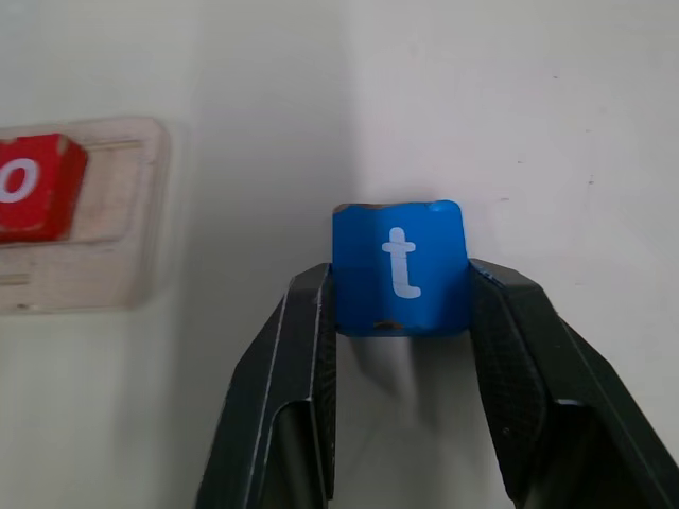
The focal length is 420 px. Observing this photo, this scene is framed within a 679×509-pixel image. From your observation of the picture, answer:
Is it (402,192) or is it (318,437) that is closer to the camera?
(318,437)

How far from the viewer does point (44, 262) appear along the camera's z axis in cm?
11.1

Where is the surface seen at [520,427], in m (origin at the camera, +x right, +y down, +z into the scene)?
(0.030, 0.028, 0.067)

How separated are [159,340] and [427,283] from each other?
0.07 metres

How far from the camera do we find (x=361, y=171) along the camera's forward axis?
11.7 cm

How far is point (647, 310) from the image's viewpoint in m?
0.10

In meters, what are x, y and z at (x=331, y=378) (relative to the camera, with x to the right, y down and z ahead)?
(-0.001, 0.025, 0.085)

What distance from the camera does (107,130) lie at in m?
0.13

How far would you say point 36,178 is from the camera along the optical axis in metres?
0.11

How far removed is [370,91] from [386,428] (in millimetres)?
97

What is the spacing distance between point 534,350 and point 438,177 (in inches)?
2.32

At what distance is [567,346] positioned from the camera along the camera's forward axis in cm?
6.6

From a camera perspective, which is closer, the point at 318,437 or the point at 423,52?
the point at 318,437

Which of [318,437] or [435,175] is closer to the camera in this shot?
[318,437]

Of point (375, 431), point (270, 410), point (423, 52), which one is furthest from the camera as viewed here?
point (423, 52)

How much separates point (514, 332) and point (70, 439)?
10.3cm

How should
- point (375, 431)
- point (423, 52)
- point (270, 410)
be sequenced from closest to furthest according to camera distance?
point (270, 410) < point (375, 431) < point (423, 52)

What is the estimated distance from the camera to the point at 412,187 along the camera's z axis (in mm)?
112

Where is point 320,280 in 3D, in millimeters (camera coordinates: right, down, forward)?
(-3, 6, 92)

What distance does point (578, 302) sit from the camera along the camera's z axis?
9.6 cm

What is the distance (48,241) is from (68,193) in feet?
0.05

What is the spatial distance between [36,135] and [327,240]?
96 millimetres

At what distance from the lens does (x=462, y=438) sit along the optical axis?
0.294 feet
